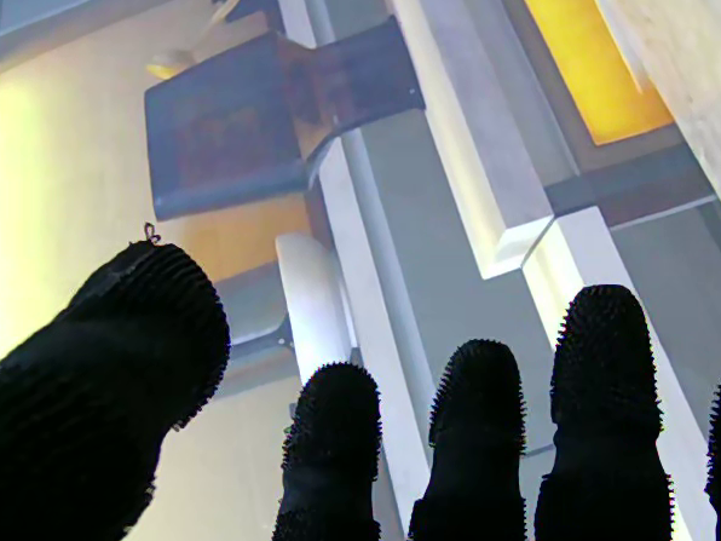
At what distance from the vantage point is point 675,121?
1.665ft

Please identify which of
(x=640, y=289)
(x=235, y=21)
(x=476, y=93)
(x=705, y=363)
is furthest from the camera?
(x=235, y=21)

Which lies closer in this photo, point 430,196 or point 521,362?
point 521,362

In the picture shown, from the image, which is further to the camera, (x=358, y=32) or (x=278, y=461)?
(x=358, y=32)

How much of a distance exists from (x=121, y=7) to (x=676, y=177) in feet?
1.973

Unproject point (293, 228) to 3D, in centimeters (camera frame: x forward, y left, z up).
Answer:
(55.3, 5.2, 3.3)

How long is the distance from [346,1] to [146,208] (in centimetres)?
27.0

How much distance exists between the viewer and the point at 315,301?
1.688 feet

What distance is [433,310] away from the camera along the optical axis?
483 mm

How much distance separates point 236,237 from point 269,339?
0.101 m

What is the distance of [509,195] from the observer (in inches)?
20.09

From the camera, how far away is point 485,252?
0.493 m

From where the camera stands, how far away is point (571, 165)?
0.510 meters

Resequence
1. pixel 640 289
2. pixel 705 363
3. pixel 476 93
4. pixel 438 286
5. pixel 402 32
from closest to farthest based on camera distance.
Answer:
pixel 705 363 < pixel 640 289 < pixel 438 286 < pixel 476 93 < pixel 402 32

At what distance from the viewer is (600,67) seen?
1.788 feet

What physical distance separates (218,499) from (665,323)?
331mm

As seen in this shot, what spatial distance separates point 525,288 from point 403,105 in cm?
20.4

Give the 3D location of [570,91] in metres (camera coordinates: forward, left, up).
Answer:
(0.541, -0.174, 0.147)

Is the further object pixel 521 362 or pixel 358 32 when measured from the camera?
pixel 358 32

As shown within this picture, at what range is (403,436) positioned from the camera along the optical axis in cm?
44.3

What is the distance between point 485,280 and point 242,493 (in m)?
0.227

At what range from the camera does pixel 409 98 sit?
1.911 ft

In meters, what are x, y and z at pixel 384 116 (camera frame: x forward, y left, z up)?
(0.580, -0.023, 0.129)
